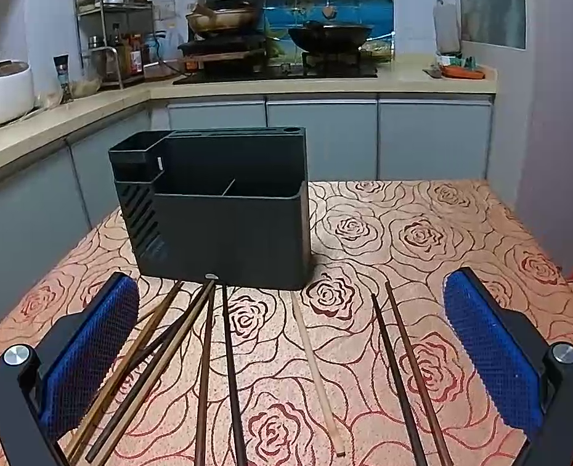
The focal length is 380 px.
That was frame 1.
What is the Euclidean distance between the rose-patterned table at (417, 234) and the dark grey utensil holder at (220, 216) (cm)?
27.2

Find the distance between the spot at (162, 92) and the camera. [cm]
123.5

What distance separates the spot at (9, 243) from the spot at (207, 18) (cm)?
104.8

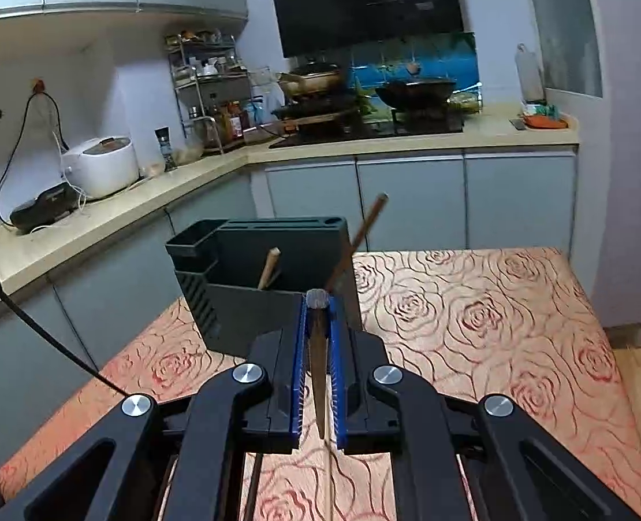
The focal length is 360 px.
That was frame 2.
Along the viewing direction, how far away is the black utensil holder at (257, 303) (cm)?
38.1

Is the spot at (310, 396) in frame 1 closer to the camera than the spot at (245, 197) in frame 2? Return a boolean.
True

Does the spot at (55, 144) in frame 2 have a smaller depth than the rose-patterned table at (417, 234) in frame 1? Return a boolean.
False

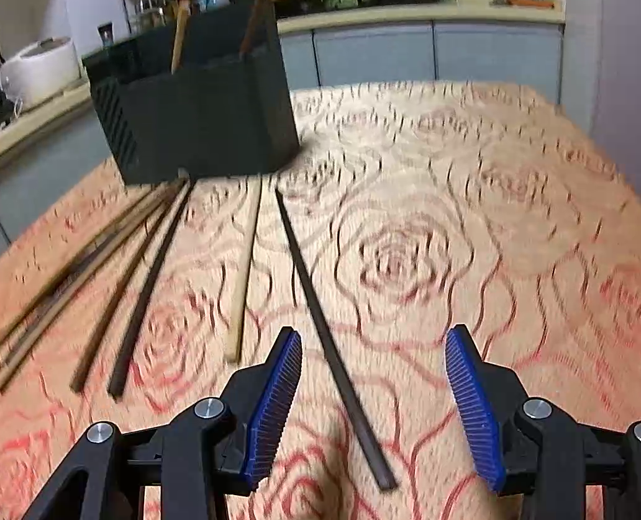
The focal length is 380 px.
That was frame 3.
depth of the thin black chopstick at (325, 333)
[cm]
18.7

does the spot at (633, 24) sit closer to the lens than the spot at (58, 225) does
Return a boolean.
False

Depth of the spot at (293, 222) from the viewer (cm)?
27.8

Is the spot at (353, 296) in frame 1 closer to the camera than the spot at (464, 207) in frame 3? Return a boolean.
False

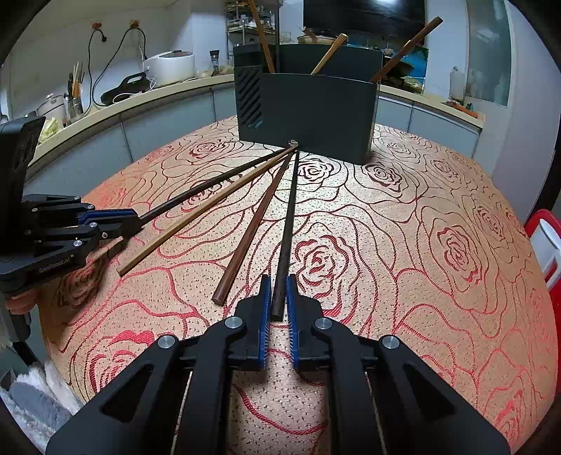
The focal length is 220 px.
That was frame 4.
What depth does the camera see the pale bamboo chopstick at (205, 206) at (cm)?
19.0

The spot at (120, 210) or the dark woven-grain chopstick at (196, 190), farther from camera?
dark woven-grain chopstick at (196, 190)

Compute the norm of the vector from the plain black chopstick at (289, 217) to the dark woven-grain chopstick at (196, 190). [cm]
10.7

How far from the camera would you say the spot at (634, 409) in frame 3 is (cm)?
11.4

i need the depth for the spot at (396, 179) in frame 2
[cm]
115.2

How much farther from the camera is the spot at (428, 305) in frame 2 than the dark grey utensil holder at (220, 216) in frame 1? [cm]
9.0

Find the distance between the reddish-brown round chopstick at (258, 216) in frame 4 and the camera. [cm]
18.2

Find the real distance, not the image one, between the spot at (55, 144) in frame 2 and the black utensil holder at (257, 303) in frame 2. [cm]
138.7

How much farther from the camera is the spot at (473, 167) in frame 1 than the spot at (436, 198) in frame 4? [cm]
95.3

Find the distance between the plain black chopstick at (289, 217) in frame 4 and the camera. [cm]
18.1

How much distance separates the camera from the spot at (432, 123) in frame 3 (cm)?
38.8

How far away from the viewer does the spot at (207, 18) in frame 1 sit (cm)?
123.4

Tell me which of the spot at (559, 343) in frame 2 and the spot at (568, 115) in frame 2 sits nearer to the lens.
spot at (559, 343) in frame 2

